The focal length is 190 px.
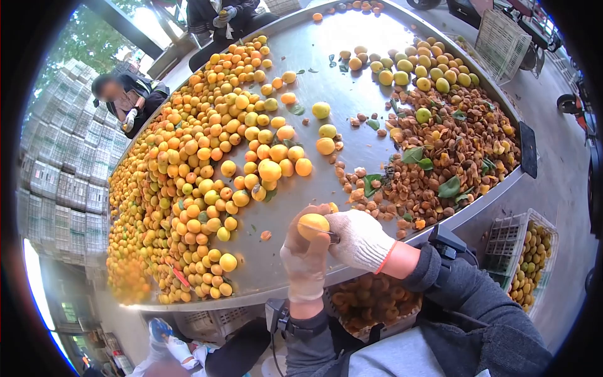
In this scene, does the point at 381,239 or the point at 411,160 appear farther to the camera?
the point at 411,160

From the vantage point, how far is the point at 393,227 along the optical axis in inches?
15.38

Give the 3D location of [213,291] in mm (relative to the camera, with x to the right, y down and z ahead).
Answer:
(-277, 291, 448)

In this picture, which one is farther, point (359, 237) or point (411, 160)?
point (411, 160)

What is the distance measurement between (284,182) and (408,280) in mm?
376

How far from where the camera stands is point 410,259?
9.31 inches

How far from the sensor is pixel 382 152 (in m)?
0.444

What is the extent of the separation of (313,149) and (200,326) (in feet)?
3.771

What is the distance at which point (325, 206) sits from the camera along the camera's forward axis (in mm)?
295

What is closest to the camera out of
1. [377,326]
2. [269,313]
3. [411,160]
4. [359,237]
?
[359,237]

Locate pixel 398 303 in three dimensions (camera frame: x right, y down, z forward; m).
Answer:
(0.280, 0.360, 0.491)

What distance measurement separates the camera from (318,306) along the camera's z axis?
0.286 m

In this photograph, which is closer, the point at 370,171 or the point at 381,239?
the point at 381,239

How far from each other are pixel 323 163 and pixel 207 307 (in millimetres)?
521

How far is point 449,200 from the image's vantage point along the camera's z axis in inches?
13.24

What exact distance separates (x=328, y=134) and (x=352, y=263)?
0.318m

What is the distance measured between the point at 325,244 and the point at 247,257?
0.355 m

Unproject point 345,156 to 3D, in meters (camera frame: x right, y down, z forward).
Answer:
(0.087, -0.084, 0.465)

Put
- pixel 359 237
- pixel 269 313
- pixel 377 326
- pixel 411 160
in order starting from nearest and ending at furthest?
1. pixel 359 237
2. pixel 269 313
3. pixel 411 160
4. pixel 377 326

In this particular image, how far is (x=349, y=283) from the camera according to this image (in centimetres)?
59.2

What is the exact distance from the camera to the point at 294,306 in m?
0.269

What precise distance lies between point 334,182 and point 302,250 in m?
0.222

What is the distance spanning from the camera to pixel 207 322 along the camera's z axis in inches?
33.17
